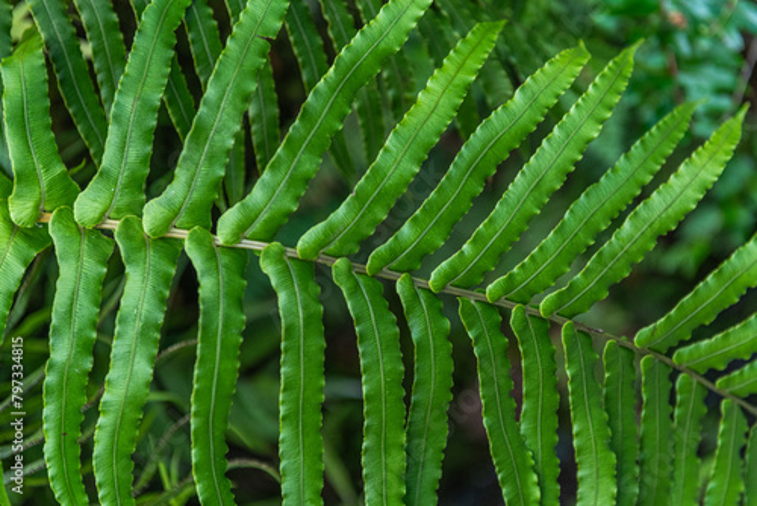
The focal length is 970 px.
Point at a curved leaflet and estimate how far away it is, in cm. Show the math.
Position in the image: (536, 179)
Edge pixels: (439, 288), (633, 46)
Apparent size = √((633 - 439)² + (288 - 46)²) = 310 px
Physical size ≈ 9.5 cm
Distance = focal length × physical size / apparent size = 970 × 9.5 / 310 = 29.7 cm
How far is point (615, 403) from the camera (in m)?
0.32
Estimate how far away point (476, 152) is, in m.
0.29
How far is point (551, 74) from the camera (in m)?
0.29
